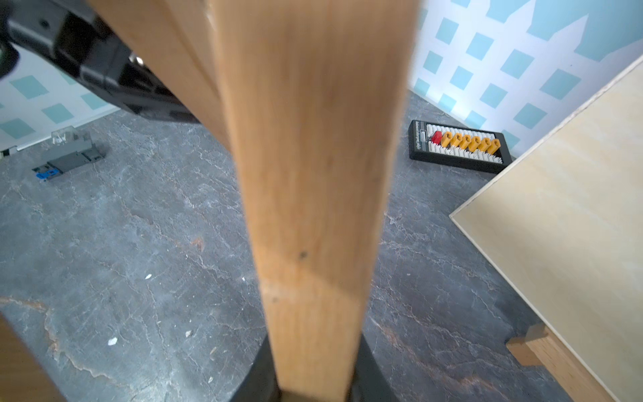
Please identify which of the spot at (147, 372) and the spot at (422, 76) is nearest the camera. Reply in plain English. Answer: Pretty sure it's the spot at (147, 372).
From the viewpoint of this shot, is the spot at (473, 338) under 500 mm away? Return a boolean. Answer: true
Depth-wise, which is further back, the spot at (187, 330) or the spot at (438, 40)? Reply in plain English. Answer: The spot at (438, 40) lies farther out.
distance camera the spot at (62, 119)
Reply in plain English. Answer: It's about 400 mm away.
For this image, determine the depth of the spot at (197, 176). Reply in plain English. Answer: Roughly 354 mm.
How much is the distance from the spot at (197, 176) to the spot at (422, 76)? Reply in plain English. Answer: I'd say 461 mm.
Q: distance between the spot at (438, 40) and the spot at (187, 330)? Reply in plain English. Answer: Roughly 561 mm in a straight line.
